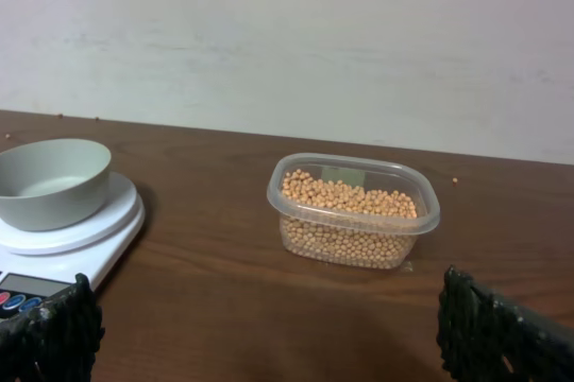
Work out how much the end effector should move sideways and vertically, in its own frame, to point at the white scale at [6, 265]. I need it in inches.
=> Go 8.8 inches left and 4.4 inches down.
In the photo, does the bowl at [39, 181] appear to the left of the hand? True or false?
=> True.
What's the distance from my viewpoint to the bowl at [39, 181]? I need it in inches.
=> That's 14.6 inches.
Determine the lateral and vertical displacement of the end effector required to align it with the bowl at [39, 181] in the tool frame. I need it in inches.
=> Shift 9.6 inches left and 3.0 inches down.
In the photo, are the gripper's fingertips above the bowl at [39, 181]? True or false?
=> False.
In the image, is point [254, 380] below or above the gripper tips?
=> In the image, point [254, 380] is below the gripper tips.
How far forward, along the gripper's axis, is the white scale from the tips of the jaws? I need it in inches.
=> Roughly 6.6 inches ahead of the tips.
